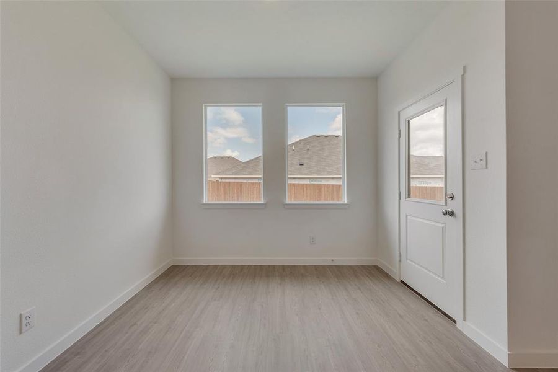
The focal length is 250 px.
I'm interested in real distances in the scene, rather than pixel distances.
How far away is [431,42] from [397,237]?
2.10m

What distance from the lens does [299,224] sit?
3646 millimetres

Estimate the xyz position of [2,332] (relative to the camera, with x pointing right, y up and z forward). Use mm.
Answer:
(-1532, -811, 1392)

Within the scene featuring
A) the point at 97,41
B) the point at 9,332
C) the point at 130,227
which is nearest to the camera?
the point at 9,332

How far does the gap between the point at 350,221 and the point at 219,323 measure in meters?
2.26

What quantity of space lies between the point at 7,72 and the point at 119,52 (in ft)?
3.93

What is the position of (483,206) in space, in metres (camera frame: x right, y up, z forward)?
(1.46, -0.14, 1.79)

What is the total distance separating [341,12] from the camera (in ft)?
7.39

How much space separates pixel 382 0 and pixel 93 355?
3.52 metres

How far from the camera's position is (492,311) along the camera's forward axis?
172cm

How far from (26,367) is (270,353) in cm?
149

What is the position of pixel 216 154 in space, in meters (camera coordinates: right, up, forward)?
(-0.93, 0.47, 3.75)

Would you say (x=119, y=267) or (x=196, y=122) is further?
(x=196, y=122)

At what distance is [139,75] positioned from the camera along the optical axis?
9.19ft

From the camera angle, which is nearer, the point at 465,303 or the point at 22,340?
the point at 22,340

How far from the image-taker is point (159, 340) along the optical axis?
1.90 metres

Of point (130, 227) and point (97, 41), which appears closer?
point (97, 41)

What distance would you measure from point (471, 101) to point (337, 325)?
2.06 meters

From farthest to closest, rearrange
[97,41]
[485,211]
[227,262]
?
[227,262]
[97,41]
[485,211]

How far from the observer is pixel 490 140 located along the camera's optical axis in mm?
1733

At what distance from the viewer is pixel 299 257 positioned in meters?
3.63

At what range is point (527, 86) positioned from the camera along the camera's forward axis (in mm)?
1600

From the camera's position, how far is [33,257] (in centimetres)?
157
